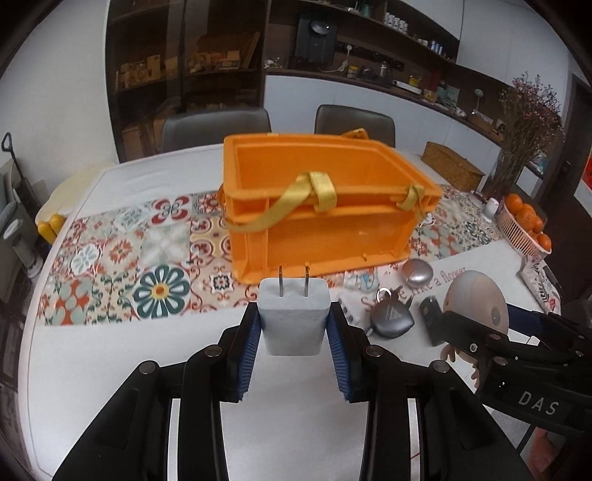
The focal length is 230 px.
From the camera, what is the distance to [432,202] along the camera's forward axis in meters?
0.281

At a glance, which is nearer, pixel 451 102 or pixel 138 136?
pixel 138 136

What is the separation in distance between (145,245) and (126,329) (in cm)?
16.0

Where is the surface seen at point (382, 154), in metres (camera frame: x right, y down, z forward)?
(0.166, -0.180, 0.373)

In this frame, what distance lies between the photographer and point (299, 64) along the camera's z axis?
3.364 feet

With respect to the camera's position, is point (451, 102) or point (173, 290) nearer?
point (173, 290)

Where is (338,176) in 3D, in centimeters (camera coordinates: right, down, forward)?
(8.6, -14.4, 41.3)

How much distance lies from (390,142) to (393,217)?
75.5 centimetres

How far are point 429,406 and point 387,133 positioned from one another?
3.335 ft

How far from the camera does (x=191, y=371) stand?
0.209 feet

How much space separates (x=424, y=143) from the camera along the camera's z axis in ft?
4.717

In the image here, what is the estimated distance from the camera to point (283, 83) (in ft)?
2.977

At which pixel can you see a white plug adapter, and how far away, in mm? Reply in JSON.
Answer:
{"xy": [293, 318], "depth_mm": 108}

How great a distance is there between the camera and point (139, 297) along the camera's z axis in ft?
0.873

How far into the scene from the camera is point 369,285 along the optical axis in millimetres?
301

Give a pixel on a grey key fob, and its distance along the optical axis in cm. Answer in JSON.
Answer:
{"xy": [392, 318], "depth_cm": 25.9}

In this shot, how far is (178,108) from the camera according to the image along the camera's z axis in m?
1.015

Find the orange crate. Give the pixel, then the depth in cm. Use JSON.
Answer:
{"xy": [318, 207], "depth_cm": 22.4}

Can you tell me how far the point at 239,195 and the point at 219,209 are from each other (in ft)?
0.784

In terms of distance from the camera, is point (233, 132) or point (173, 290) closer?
point (173, 290)

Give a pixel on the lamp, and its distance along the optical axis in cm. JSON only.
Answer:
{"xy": [474, 299], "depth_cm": 11.2}
